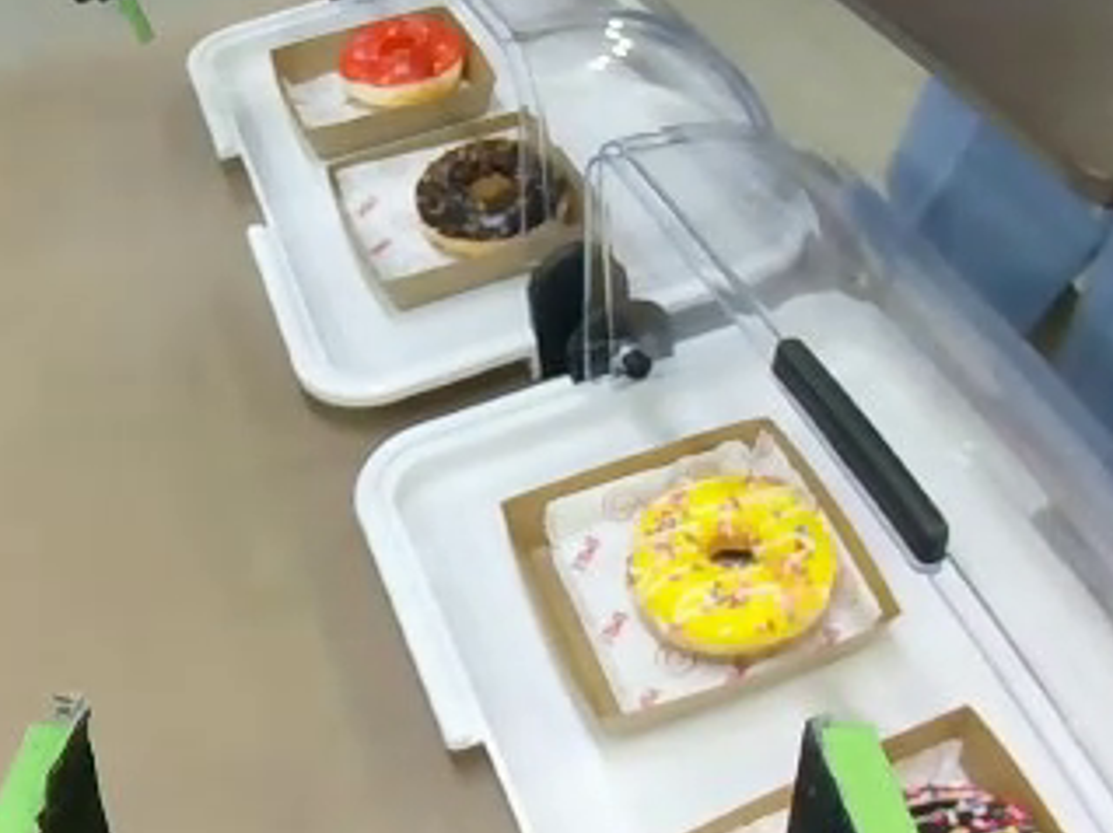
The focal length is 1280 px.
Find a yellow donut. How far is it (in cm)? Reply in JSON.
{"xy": [736, 558], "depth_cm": 55.2}
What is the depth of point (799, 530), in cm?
54.7
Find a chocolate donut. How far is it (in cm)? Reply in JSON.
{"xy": [495, 190], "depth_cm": 76.8}
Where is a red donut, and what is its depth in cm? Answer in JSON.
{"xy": [400, 61], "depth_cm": 89.3}
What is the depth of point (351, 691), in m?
0.573
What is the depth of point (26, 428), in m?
0.733
